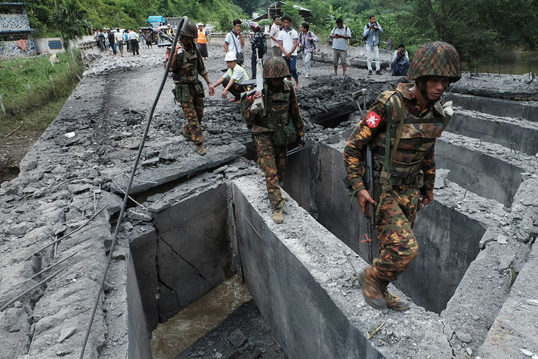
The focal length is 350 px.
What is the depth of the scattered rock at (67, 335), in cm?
233.8
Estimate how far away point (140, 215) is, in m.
4.098
